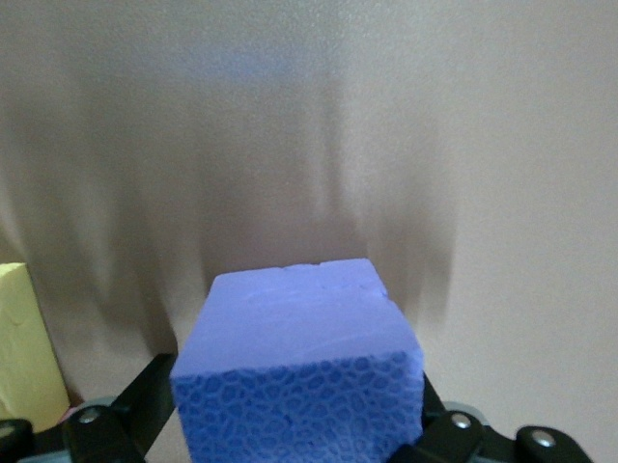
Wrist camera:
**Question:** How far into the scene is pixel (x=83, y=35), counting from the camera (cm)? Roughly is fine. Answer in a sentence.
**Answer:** Looking through the camera, pixel (x=83, y=35) is about 12 cm away.

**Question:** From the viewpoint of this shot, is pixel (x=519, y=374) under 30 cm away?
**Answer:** Yep

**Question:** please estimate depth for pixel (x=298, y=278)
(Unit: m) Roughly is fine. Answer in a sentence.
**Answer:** The distance between the lens and pixel (x=298, y=278) is 0.13 m.

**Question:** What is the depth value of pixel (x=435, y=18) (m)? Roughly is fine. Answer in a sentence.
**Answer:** In camera coordinates, pixel (x=435, y=18) has a depth of 0.12 m.

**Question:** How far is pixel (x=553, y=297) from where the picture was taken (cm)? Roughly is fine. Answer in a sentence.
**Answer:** Pixel (x=553, y=297) has a depth from the camera of 15 cm.

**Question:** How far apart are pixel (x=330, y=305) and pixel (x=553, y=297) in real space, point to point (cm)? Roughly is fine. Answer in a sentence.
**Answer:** distance from pixel (x=330, y=305) to pixel (x=553, y=297) is roughly 10 cm

